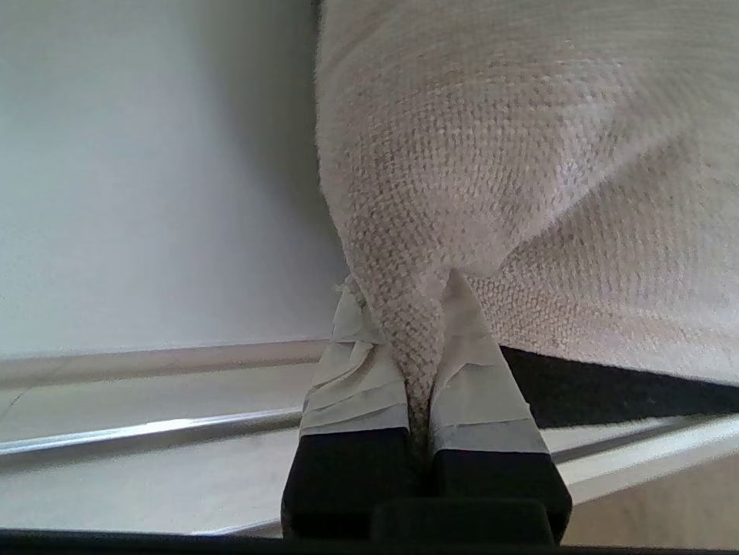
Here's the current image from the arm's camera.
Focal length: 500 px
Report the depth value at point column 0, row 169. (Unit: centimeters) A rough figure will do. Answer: 16 cm
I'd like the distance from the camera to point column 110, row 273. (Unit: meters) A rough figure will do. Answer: 0.18 m
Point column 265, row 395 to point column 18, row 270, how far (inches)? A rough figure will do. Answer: 4 in
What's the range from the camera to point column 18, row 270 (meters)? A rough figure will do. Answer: 0.16 m
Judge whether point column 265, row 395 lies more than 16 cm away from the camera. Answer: yes
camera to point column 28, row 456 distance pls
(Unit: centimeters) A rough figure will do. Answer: 17 cm
